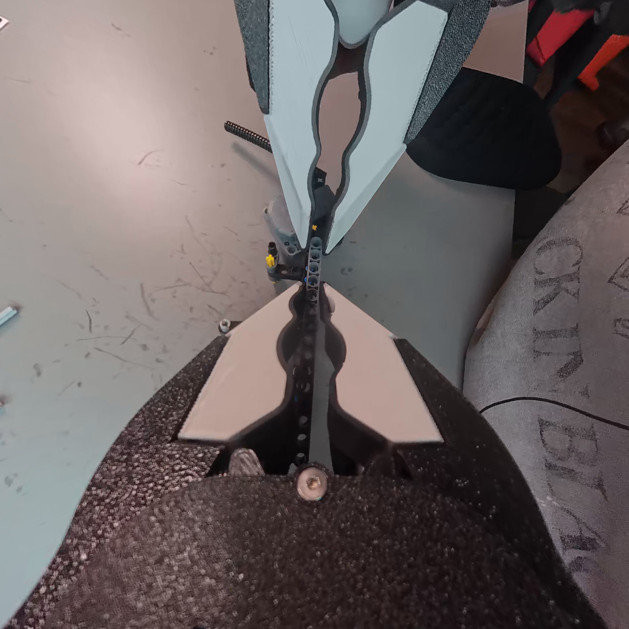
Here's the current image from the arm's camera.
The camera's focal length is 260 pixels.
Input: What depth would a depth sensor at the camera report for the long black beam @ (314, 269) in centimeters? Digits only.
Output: 14.7
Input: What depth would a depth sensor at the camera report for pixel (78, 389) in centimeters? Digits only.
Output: 15.4
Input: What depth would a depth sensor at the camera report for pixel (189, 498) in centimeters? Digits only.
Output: 4.9
